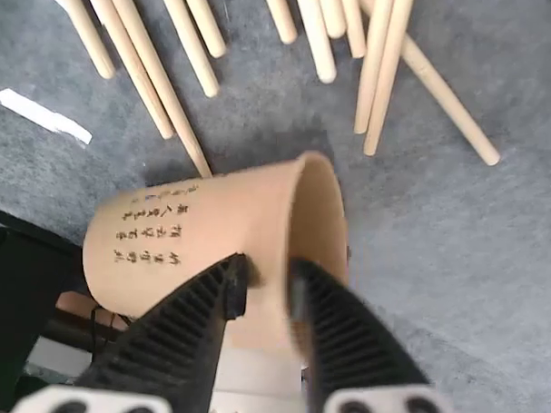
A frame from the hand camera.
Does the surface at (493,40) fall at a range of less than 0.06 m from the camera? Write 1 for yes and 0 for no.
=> 0
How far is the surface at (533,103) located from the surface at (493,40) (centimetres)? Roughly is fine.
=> Around 3 cm.
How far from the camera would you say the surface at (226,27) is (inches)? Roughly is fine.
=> Around 6 in.
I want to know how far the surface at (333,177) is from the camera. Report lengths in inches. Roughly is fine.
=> Around 7 in.
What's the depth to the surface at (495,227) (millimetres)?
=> Around 194 mm.
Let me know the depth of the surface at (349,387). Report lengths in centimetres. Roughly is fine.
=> Around 8 cm.
